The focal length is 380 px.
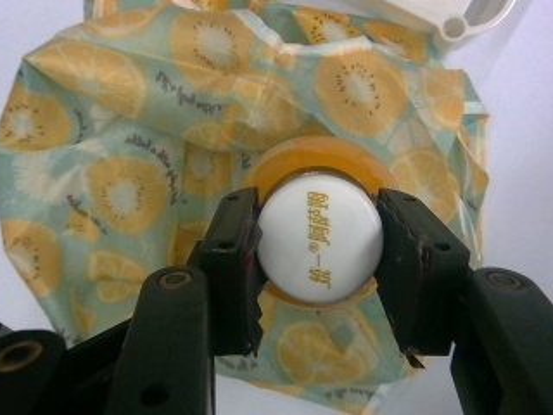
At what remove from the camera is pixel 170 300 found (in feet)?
0.222

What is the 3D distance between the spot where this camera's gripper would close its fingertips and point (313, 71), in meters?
0.108

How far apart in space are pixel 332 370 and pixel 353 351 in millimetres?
15

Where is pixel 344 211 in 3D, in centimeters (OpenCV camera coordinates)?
(1.7, 0.1, 9.2)

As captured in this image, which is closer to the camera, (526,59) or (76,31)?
(76,31)

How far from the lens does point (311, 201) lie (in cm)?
9.2

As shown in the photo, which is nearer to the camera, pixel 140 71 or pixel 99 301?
pixel 140 71

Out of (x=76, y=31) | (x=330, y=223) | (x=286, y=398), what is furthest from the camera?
(x=286, y=398)

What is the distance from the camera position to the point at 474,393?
2.57 inches

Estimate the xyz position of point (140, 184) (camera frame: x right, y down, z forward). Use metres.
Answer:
(-0.077, -0.013, 0.214)

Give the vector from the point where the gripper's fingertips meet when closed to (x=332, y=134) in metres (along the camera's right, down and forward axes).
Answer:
(0.016, -0.044, 0.074)

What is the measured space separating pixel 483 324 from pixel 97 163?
0.653 feet

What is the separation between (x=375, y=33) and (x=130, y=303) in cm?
22.9

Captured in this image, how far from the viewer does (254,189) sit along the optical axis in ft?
0.377

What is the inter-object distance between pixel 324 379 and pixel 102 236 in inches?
6.00

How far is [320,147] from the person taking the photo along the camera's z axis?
0.115m

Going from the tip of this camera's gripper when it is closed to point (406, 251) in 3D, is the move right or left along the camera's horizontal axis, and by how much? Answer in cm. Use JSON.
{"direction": "right", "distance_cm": 1.7}

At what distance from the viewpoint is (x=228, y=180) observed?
0.256 meters

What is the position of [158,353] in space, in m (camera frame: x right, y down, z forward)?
(-0.018, 0.022, 0.056)

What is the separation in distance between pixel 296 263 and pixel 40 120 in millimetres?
173

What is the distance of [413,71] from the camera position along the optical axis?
0.620 feet

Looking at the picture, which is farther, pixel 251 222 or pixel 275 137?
pixel 275 137

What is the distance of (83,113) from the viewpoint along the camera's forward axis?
20.4 cm

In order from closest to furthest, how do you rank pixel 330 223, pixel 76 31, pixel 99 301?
1. pixel 330 223
2. pixel 76 31
3. pixel 99 301

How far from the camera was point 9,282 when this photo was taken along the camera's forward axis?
0.304 metres

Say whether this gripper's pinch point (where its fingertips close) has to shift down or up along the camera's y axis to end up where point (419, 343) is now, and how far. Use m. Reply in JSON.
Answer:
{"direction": "down", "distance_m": 0.021}

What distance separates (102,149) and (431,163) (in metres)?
0.175
